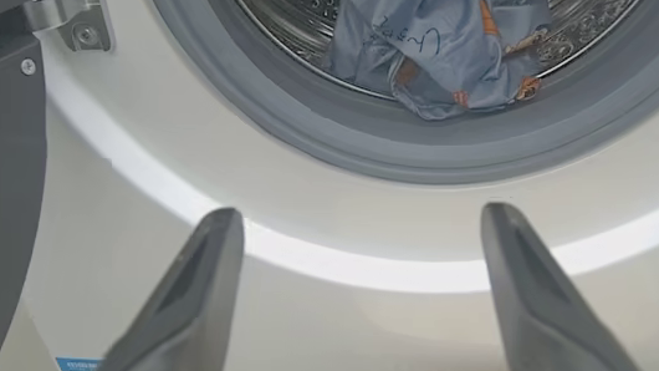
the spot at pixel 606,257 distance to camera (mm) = 384
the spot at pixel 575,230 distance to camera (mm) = 393
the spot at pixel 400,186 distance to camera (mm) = 382
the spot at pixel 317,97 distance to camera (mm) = 364
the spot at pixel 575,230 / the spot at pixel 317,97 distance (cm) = 19
